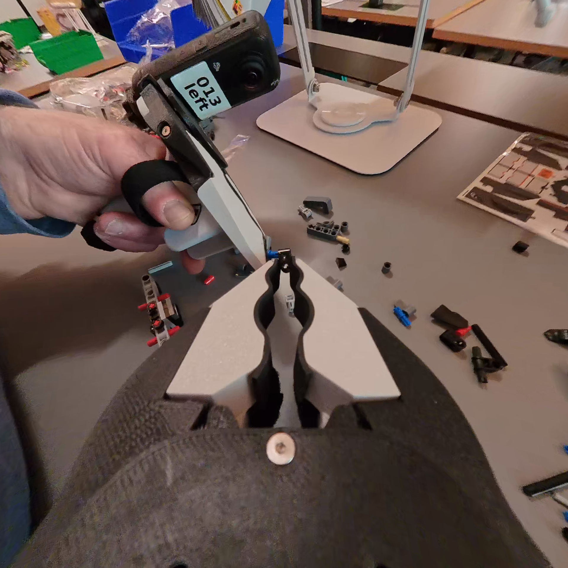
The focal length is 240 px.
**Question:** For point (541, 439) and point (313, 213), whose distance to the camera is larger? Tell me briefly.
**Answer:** Given point (541, 439) and point (313, 213), the farther one from the lens is point (313, 213).

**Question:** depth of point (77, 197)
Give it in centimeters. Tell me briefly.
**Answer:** From the lens, point (77, 197) is about 17.1 centimetres away.

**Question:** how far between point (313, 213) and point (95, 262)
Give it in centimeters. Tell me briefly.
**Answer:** Point (313, 213) and point (95, 262) are 23.6 centimetres apart.

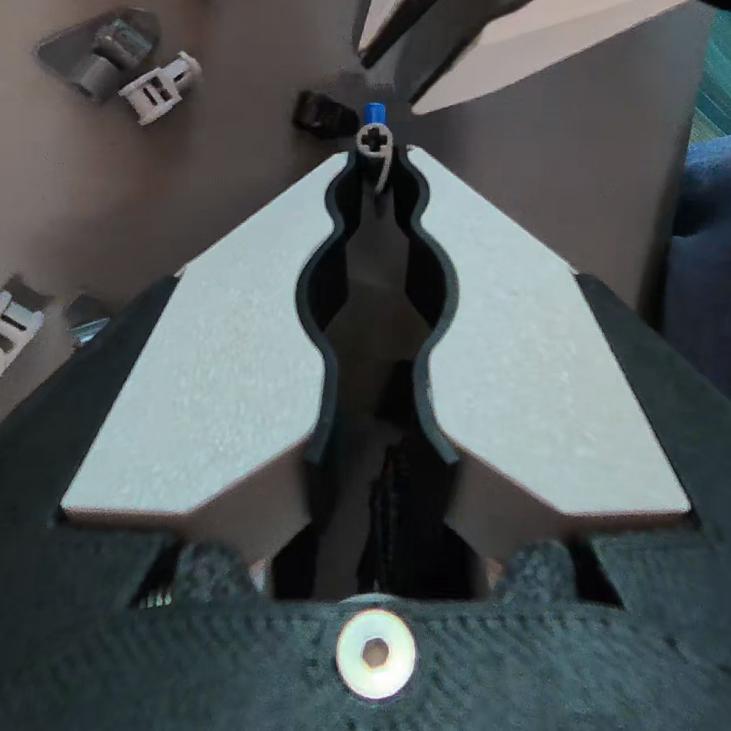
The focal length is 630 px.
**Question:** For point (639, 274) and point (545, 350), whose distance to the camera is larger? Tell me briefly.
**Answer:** Given point (639, 274) and point (545, 350), the farther one from the lens is point (639, 274).

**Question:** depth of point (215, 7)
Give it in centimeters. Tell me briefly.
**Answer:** From the lens, point (215, 7) is about 12.2 centimetres away.

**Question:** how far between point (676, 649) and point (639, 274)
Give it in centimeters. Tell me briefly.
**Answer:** Point (676, 649) and point (639, 274) are 21.8 centimetres apart.

